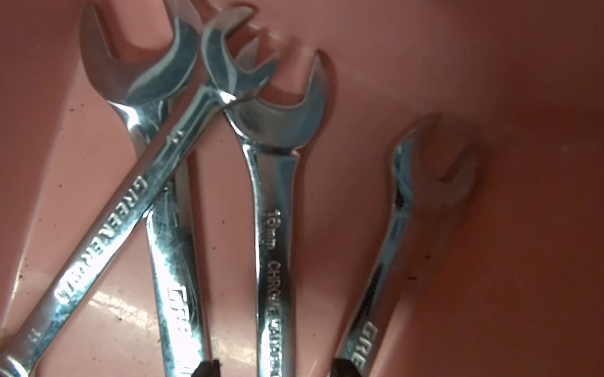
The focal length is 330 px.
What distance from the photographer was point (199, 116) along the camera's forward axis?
10.0cm

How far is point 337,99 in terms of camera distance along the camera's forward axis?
0.111 meters

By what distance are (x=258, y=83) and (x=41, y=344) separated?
11.1 centimetres

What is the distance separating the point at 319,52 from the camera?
0.348 feet

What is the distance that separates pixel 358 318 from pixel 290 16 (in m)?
0.098

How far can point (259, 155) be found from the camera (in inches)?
4.22

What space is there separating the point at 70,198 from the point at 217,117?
0.180 ft

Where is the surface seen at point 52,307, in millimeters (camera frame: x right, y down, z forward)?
(-84, 37, 103)

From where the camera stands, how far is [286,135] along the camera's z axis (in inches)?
4.22

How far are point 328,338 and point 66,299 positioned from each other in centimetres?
9.2

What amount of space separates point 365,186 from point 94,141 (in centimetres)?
9.0

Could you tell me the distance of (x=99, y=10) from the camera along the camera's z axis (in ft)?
0.303

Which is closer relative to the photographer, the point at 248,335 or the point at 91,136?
the point at 91,136

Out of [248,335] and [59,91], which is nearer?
[59,91]

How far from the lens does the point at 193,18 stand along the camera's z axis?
0.312 feet

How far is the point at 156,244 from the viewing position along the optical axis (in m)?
0.106

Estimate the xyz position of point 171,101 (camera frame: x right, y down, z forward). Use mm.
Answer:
(-40, -25, 99)

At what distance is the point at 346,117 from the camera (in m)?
0.112

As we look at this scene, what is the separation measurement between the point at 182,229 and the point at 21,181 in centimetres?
5.1

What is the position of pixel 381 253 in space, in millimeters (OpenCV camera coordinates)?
(28, 22, 121)
